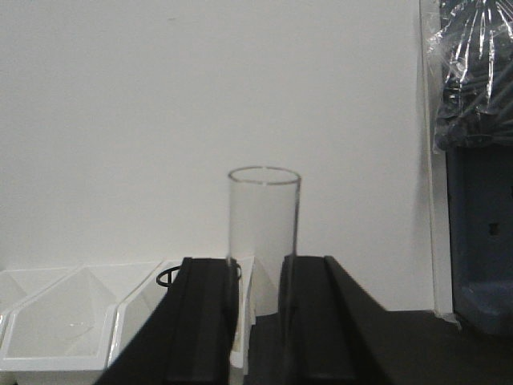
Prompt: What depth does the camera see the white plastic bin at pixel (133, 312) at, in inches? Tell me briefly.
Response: Looks like 22.2 in.

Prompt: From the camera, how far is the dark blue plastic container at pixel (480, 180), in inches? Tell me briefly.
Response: That's 24.2 in.

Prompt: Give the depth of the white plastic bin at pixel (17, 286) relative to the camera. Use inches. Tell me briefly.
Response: 29.4 in.

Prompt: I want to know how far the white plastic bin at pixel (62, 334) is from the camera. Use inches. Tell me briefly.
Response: I'd estimate 25.2 in.

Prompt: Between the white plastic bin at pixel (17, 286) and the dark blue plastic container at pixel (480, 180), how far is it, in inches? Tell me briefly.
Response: 32.5 in

